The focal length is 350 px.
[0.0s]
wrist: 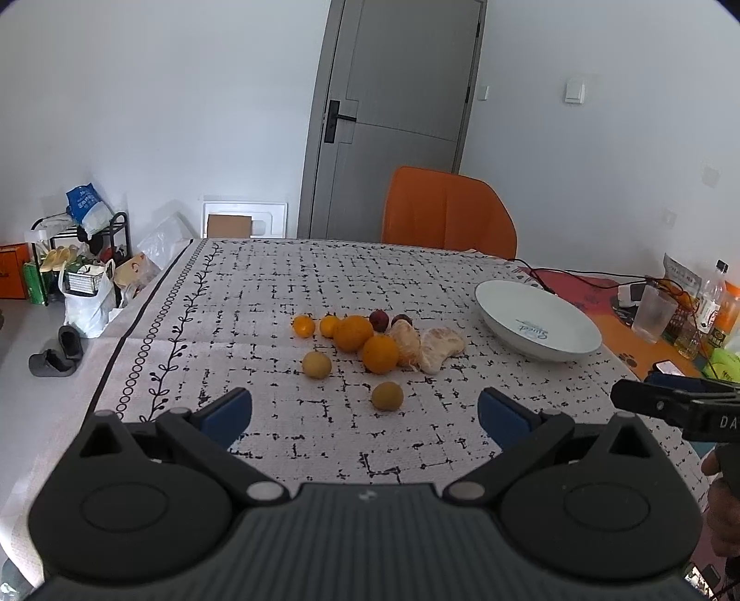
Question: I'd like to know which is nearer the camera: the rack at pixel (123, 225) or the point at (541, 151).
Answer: The nearer one is the point at (541, 151).

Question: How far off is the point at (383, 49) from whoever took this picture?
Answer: It's about 144.7 cm away.

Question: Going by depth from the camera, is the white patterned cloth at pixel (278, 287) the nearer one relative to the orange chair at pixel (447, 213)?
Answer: yes

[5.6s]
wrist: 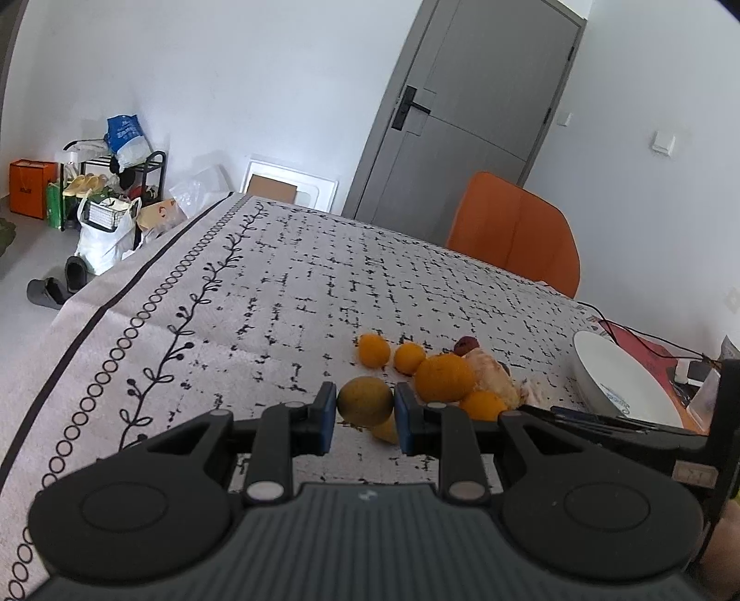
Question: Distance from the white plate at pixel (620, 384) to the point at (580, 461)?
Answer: It comes to 43.7 cm.

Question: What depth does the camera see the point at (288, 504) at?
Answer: Approximately 5.5 cm.

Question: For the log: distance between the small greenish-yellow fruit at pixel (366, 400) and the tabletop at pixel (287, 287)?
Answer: Around 20.1 cm.

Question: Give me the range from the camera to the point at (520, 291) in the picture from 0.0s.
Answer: Roughly 53.0 cm.

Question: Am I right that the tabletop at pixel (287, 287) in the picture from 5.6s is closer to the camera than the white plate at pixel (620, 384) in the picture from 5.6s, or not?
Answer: yes

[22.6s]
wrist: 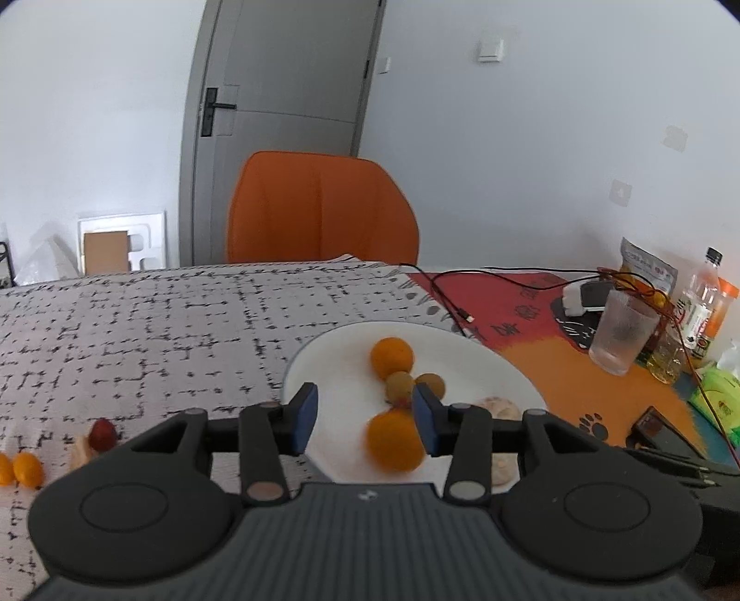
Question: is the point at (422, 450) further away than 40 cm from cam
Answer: no

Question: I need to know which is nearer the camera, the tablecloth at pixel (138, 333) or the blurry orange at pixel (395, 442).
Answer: That's the blurry orange.

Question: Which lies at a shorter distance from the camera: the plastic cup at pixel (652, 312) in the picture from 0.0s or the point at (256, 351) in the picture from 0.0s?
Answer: Going with the point at (256, 351) in the picture from 0.0s.

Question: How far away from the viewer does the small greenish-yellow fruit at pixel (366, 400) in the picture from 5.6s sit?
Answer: 13.1 cm or so.

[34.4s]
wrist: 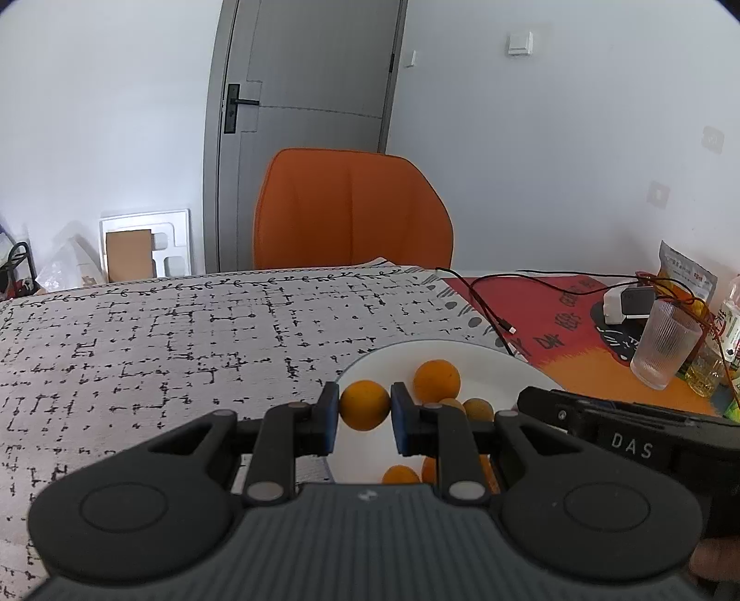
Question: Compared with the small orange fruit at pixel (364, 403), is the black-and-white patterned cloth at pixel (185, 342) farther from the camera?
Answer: yes

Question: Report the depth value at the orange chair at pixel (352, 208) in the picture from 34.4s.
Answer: 75.9 cm from the camera.

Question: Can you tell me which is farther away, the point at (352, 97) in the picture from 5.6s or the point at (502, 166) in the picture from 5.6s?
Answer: The point at (502, 166) in the picture from 5.6s, I'd say.

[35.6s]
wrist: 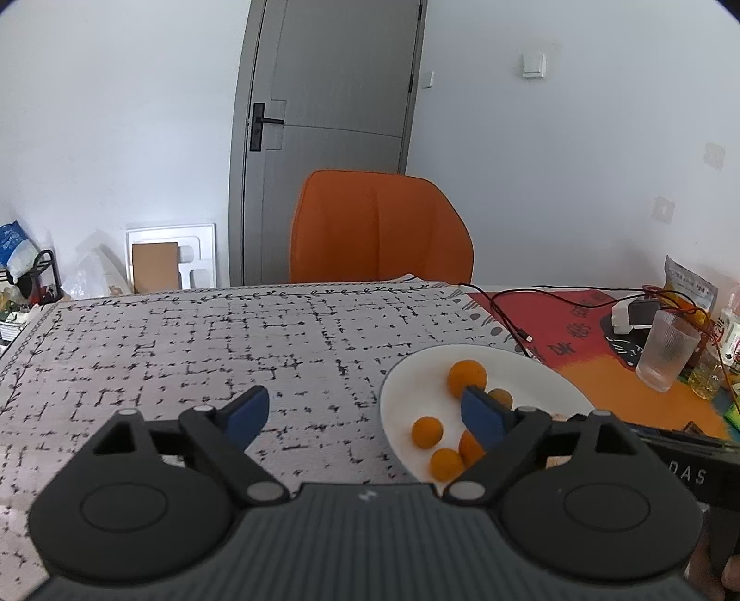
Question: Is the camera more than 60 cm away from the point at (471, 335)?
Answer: no

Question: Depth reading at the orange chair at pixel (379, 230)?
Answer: The depth is 82.2 cm.

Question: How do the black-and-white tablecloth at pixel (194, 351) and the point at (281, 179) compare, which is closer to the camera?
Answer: The nearer one is the black-and-white tablecloth at pixel (194, 351).

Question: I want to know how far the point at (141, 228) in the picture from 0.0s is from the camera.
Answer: It's about 161.0 cm away.

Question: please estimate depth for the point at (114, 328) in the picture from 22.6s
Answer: Its depth is about 28.6 cm.

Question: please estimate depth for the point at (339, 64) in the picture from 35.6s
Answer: Estimated at 134.6 cm.

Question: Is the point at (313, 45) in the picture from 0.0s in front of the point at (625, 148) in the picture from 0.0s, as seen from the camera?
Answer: no

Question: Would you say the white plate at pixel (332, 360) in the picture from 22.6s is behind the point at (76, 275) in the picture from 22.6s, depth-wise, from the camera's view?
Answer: no

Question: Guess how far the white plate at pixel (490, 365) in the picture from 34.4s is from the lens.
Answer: The depth is 28.6 cm.

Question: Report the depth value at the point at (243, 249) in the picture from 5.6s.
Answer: The camera is 34.5 cm from the point at (243, 249) in the picture from 5.6s.

